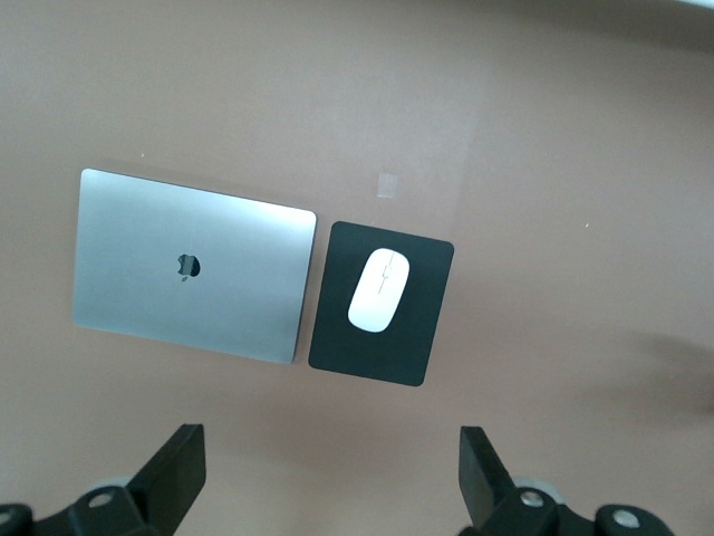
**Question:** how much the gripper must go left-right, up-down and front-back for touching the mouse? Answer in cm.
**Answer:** Right by 3.4 centimetres, then up by 0.5 centimetres, then forward by 39.4 centimetres

